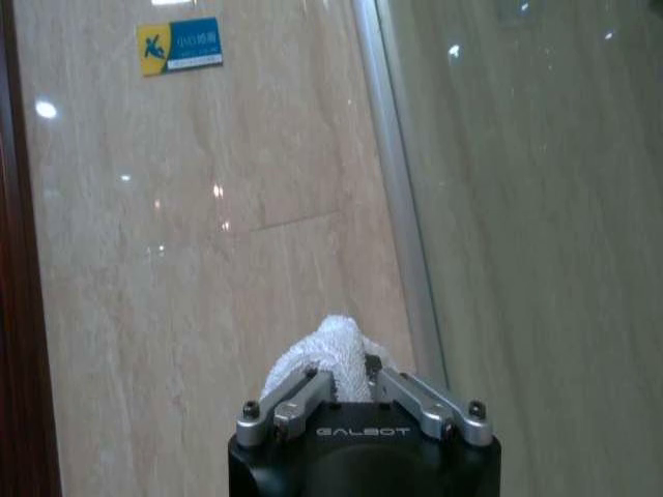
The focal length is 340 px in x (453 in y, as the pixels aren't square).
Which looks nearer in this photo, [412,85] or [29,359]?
[29,359]

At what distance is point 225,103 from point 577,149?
0.644m

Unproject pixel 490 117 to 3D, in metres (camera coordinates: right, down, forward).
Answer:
(0.275, -0.183, 0.602)

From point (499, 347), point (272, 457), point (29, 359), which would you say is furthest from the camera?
point (499, 347)

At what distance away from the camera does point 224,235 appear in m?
0.513

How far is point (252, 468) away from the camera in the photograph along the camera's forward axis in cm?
11.2

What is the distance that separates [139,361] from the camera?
0.475m

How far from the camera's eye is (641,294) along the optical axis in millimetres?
623

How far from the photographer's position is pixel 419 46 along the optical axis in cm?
57.0

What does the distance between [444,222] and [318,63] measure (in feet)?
0.949

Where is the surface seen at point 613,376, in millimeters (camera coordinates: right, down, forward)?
(487, 162, 592)

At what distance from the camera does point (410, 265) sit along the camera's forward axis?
1.719ft

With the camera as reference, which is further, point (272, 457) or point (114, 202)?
point (114, 202)

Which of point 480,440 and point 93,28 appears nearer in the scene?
point 480,440

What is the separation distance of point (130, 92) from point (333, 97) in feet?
1.040

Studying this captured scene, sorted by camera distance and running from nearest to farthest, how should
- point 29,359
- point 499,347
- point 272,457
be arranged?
point 272,457
point 29,359
point 499,347

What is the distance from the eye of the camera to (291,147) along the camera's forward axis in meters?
0.545

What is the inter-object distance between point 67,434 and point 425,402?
52.3 centimetres

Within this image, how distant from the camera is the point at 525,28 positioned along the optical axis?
0.649 m

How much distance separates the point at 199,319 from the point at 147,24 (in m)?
0.362

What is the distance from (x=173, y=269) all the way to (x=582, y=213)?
0.712 meters

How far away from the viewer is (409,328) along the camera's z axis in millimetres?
539

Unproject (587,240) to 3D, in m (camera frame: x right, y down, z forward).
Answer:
(0.460, -0.018, 0.617)
